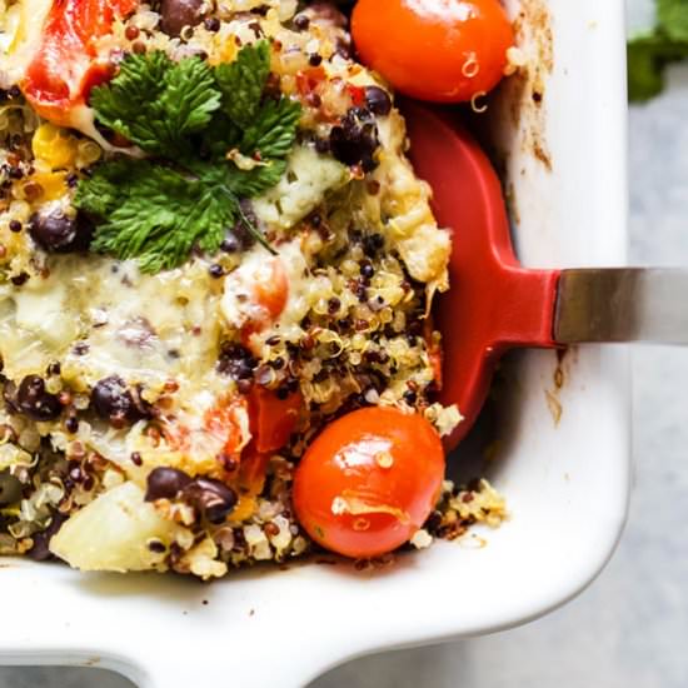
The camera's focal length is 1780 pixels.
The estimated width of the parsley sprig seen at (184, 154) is four centimetres.
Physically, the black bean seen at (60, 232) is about one centimetre in length.
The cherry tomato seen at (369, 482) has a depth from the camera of thirty-one centimetres.
